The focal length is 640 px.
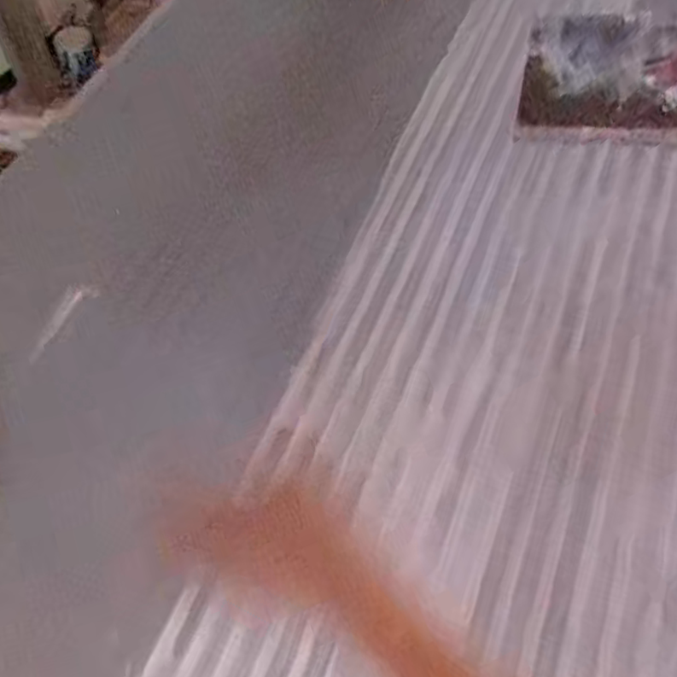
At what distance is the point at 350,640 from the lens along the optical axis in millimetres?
441

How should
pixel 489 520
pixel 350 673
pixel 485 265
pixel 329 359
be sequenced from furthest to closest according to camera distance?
pixel 485 265
pixel 329 359
pixel 489 520
pixel 350 673

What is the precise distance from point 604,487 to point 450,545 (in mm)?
129

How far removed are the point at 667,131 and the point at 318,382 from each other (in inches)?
12.41

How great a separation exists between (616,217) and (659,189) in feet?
0.180

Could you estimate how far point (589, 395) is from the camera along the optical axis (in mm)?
535

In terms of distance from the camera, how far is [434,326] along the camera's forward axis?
22.39 inches

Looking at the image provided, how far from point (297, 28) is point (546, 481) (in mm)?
583

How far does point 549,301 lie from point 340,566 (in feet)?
0.972

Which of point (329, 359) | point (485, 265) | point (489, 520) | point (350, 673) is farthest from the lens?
point (485, 265)

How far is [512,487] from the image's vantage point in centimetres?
49.9

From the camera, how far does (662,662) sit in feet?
1.437

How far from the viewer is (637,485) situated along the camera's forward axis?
1.632ft

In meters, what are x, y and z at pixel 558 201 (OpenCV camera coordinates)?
(0.217, -0.136, 0.638)

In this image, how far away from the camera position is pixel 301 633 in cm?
44.1

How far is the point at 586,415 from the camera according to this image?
0.527 metres

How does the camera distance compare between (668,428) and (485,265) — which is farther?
(485,265)

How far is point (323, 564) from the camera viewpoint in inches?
18.37

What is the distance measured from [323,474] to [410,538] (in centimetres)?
8.1

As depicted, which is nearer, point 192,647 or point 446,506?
point 192,647

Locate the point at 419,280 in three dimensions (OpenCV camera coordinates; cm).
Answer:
(7.6, -5.4, 59.9)

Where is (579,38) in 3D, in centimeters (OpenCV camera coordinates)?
(17.3, -21.6, 46.4)

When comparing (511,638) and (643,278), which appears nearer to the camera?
(511,638)
